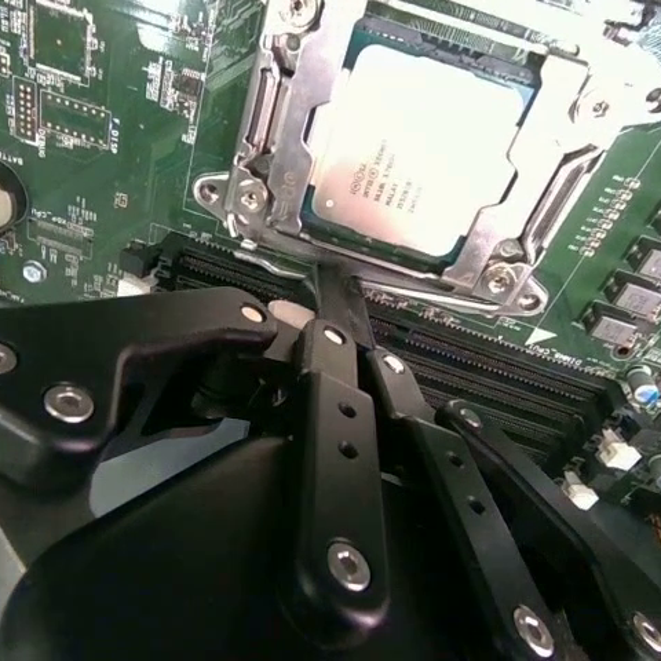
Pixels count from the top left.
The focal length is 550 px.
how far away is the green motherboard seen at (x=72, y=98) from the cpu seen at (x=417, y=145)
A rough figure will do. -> about 4in
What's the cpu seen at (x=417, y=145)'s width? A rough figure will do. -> about 2in
